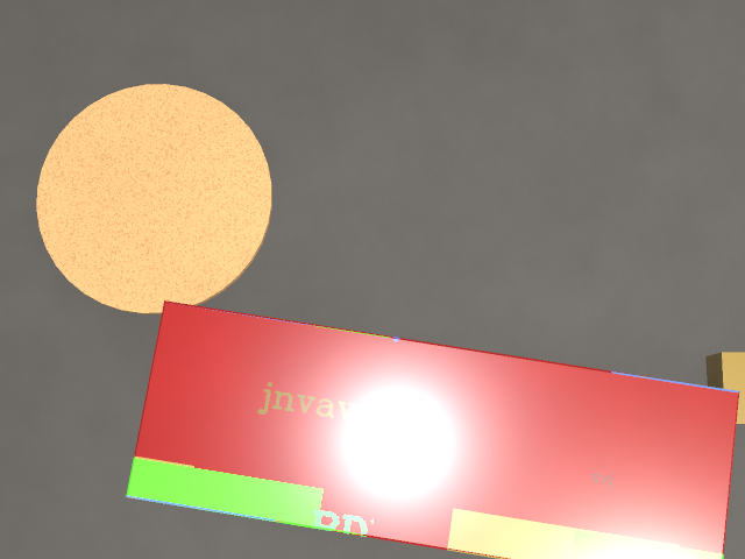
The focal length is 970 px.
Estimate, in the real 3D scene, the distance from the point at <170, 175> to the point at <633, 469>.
About 0.231 m.
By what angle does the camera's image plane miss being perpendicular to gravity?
About 9 deg.
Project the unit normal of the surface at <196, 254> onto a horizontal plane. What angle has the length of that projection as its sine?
About 0 deg.
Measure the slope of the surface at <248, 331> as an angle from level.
About 0 deg.
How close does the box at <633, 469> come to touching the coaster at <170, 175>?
About 0.005 m.
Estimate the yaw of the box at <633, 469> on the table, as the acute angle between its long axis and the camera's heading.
About 78 deg.
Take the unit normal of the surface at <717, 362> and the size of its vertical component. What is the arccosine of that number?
About 88 deg.
